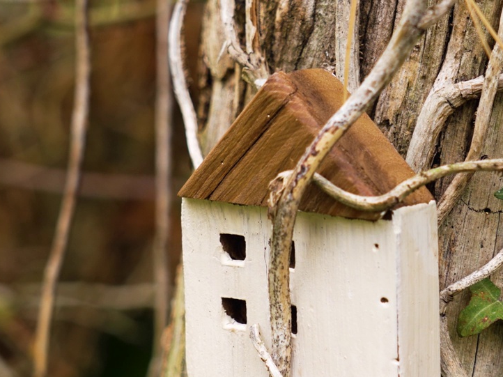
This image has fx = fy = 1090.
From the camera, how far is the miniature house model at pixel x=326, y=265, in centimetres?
27 centimetres.
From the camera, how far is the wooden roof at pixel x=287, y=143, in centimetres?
26 centimetres.
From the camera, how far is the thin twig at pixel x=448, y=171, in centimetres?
25 centimetres.
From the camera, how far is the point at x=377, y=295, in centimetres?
26 centimetres.
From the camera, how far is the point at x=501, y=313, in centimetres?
28 centimetres.
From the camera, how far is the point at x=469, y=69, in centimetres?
28 centimetres.
